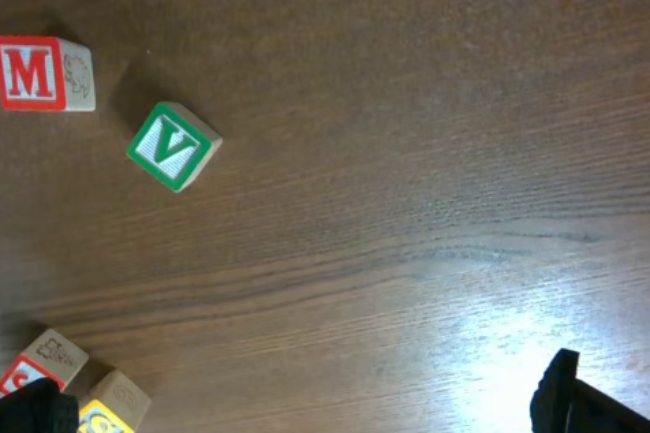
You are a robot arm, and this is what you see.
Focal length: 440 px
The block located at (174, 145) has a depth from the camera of 20.2 centimetres.
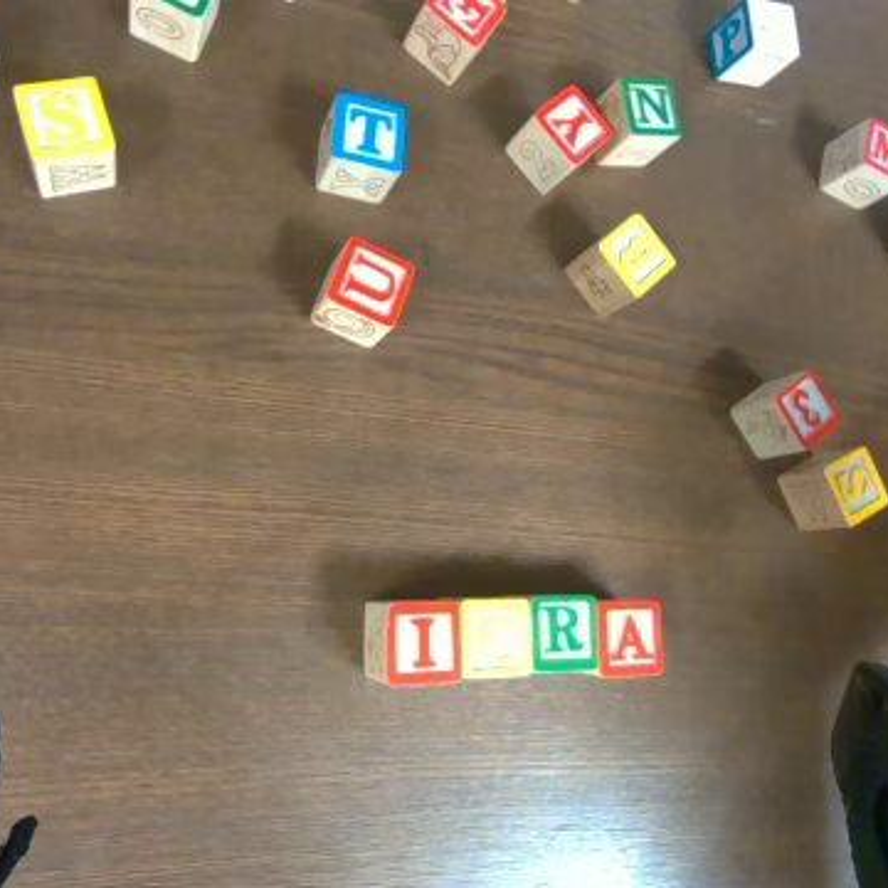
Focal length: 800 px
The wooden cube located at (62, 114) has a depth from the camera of 29.4 centimetres.
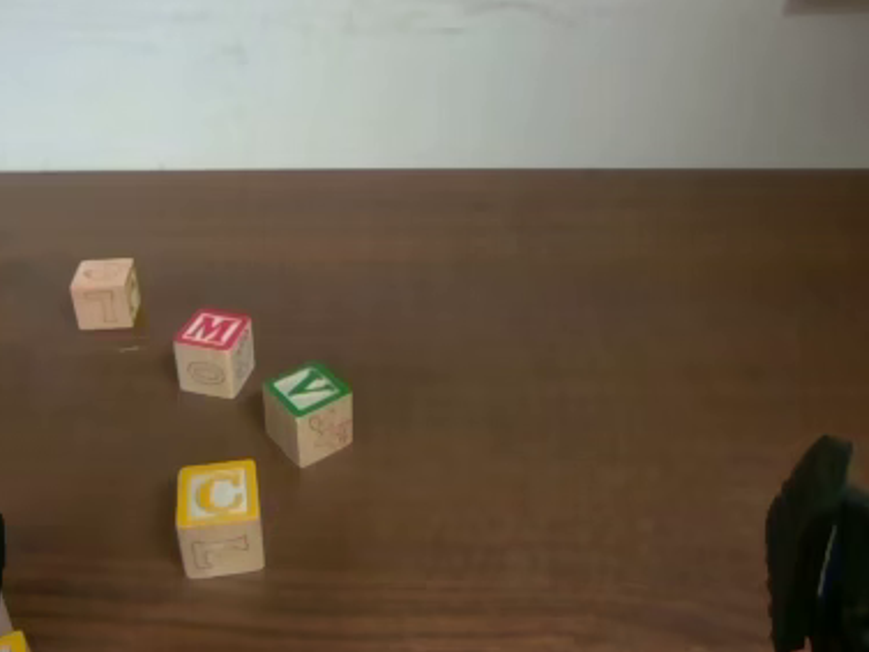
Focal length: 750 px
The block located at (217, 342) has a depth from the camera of 36.8 centimetres.
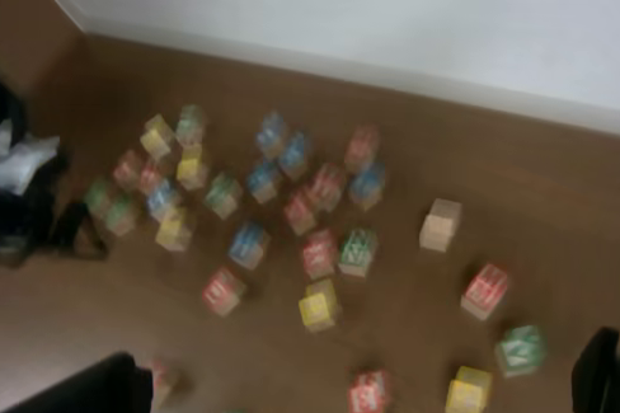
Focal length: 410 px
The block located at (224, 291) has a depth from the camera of 50.0 centimetres.
